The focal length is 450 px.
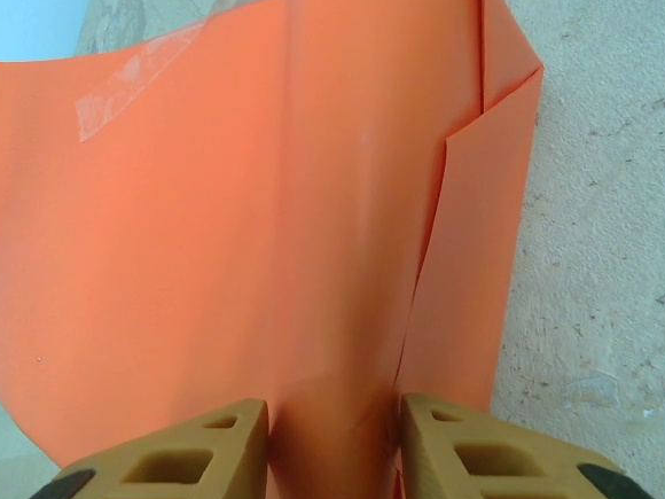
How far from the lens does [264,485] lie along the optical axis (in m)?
0.09

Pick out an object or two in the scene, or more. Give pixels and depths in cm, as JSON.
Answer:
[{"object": "paper", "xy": [253, 209], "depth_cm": 11.0}]

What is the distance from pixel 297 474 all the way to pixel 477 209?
0.07 m

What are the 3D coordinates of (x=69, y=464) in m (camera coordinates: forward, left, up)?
(0.143, 0.086, -0.070)

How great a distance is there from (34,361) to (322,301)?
14.0 cm

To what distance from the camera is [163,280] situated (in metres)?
0.13

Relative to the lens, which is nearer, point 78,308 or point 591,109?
point 591,109

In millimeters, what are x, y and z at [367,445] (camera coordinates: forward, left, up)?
(82, -6, -36)

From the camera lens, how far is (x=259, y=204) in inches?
4.28

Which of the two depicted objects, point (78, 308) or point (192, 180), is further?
point (78, 308)

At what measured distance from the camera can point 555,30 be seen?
0.462 feet

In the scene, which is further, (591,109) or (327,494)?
(591,109)

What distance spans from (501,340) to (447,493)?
0.09 meters

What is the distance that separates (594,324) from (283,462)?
3.56 inches

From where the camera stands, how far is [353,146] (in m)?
0.08

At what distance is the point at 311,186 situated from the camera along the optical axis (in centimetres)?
8.6

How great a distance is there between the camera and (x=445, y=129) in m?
0.09

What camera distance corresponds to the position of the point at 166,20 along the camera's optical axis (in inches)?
11.62
